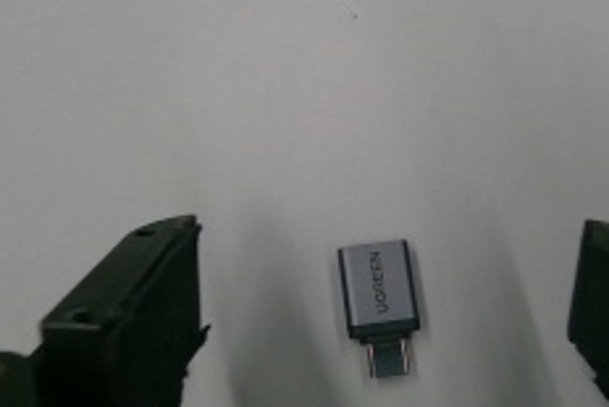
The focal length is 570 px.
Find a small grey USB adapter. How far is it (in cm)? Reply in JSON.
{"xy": [374, 263], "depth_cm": 11.5}
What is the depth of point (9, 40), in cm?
14.0
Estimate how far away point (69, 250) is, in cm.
12.5
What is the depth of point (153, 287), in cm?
7.4
